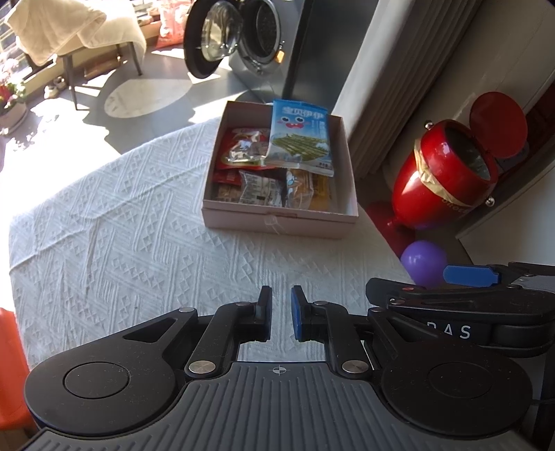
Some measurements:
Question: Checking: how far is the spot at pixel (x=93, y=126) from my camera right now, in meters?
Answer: 1.075 m

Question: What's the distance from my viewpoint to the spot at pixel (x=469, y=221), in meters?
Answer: 1.014 m

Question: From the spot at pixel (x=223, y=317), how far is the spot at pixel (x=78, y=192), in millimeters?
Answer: 422 mm

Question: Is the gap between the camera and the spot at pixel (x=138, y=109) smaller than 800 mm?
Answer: no

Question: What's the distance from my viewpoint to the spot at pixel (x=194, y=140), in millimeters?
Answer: 423 mm

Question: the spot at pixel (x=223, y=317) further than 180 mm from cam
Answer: no

